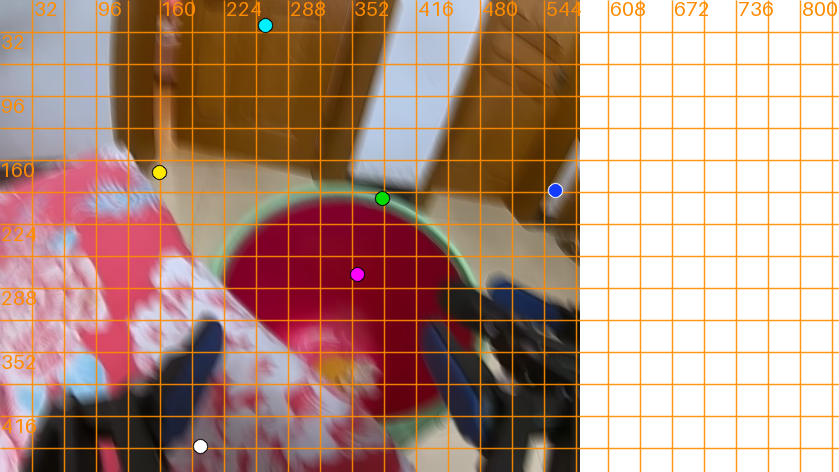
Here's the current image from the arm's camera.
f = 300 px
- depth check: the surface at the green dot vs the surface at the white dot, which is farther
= surface at the green dot
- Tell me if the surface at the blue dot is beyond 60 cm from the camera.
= yes
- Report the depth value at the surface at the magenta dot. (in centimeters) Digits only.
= 38.3
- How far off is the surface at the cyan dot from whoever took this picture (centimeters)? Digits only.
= 108.8
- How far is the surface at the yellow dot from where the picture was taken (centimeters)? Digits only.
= 133.4
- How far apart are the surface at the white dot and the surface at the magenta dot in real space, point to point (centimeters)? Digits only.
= 30.2
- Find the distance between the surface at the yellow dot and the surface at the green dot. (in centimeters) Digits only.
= 128.3
